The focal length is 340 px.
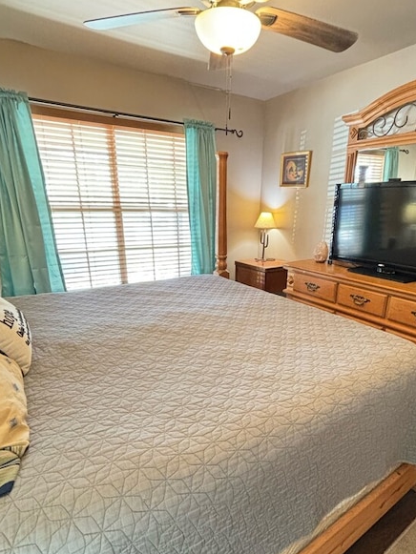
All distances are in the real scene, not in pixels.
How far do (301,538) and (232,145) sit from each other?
142 inches

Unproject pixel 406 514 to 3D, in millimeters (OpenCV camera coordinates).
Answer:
(934, 1118, 1397)

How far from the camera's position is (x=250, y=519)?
82cm

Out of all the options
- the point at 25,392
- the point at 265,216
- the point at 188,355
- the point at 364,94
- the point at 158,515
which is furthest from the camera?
the point at 265,216

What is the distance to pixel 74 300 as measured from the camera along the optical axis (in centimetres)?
215

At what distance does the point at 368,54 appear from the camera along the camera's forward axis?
8.65ft

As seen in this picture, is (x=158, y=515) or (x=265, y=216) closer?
(x=158, y=515)

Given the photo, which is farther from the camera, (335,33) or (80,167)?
(80,167)

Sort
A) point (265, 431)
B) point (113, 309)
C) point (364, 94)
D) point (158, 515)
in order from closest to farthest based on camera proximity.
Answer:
point (158, 515) < point (265, 431) < point (113, 309) < point (364, 94)

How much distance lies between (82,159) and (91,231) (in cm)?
60

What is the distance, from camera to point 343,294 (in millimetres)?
2444

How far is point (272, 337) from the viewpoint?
155 centimetres

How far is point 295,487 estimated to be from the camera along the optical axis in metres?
0.91

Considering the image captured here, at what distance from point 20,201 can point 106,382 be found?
2108 mm

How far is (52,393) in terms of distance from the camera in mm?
1124

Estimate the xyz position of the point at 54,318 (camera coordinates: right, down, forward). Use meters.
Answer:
(-0.81, 0.23, 1.85)

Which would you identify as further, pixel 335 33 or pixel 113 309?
pixel 113 309

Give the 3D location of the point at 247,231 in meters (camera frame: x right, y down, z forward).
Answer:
(0.49, -0.52, 4.11)

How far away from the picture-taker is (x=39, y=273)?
2.86 meters

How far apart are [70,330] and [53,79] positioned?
2.22 metres

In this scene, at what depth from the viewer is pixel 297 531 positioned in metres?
0.94

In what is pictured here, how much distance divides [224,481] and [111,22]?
1.94 m

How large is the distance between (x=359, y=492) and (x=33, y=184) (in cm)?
295
